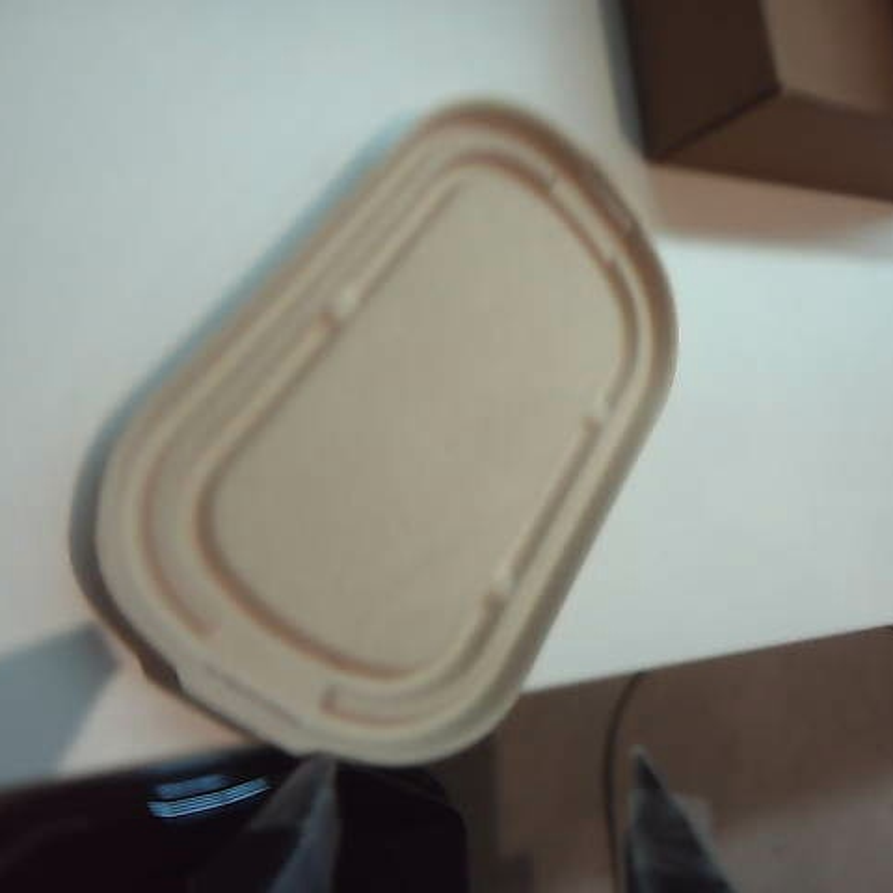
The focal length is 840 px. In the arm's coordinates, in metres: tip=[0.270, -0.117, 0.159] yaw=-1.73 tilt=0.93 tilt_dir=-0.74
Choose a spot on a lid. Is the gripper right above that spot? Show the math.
Lid: pixel (352, 506)
Where the gripper would land: (189, 704)
Error right in the image ≈ 0.036 m
Error up in the image ≈ 0.049 m
Image right, in the arm's axes = (cos(yaw), sin(yaw)) = (cos(-1.73), sin(-1.73)) = (-0.159, -0.987)
Image up, in the arm's axes = (-sin(yaw), cos(yaw)) = (0.987, -0.159)
Move = error right × image right + error up × image up = 0.036 × (-0.159, -0.987) + 0.049 × (0.987, -0.159) = (0.043, -0.043) m
Target = tip + move = (0.270, -0.117) + (0.043, -0.043) = (0.313, -0.160) m
Length of the move = √(0.043² + (-0.043)²) = 0.061 m
Lined up (within 0.02 m)? 0.061 ≥ 0.02, so no
